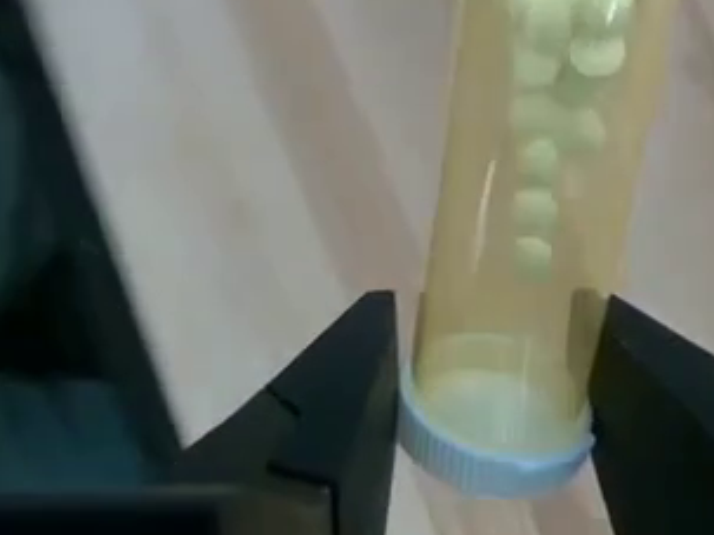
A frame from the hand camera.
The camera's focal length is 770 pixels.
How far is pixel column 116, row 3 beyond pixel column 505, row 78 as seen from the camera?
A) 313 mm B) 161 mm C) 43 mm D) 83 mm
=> B) 161 mm
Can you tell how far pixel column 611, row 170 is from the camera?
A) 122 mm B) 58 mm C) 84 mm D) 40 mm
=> C) 84 mm
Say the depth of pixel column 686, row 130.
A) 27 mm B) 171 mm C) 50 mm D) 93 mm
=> B) 171 mm
